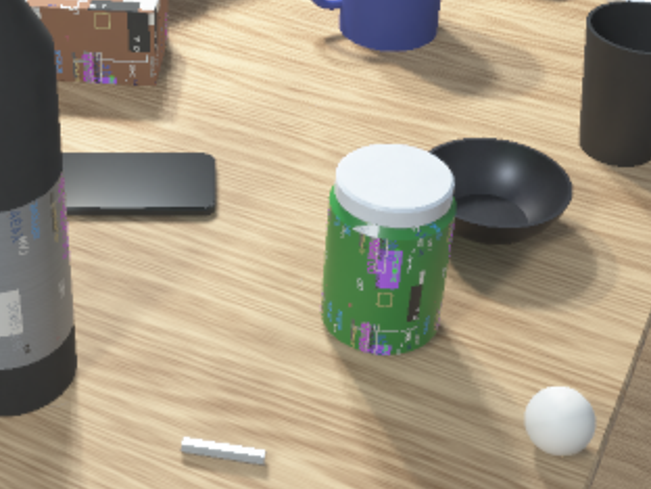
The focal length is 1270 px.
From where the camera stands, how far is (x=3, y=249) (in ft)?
2.259

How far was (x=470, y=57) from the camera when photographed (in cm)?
113.9

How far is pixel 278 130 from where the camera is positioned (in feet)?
3.381

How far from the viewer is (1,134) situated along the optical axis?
2.113 feet

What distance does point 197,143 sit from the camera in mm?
1010

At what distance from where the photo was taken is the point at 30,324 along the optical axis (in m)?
0.731

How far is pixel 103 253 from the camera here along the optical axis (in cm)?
89.4
